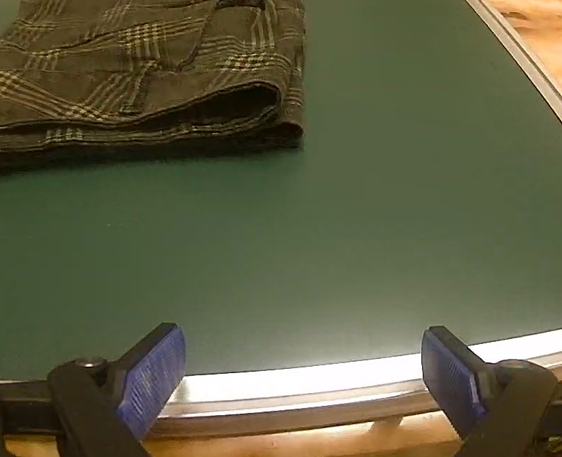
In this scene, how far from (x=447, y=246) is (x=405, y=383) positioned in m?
0.065

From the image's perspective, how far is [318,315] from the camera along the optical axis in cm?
18.8

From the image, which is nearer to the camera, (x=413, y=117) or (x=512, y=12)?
(x=413, y=117)

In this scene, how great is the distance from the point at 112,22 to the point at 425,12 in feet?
0.703

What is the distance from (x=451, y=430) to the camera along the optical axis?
6.59 inches

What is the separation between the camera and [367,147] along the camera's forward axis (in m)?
0.247

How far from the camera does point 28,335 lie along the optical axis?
0.182 m

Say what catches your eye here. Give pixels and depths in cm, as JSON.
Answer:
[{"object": "green framed board", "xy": [229, 205], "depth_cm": 22.3}]

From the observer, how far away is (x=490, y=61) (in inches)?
11.91

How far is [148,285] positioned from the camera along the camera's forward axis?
19.7 centimetres

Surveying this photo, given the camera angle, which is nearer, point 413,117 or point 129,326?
point 129,326

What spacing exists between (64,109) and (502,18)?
30.0cm

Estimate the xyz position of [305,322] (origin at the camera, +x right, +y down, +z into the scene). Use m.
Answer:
(0.009, 0.033, 0.186)

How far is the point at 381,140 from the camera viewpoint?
0.250 metres

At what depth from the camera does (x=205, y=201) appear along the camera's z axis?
8.84 inches

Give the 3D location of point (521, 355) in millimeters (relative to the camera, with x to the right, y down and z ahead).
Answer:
(85, 46, 173)

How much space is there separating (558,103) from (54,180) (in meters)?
0.275

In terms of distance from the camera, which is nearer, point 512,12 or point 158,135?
point 158,135
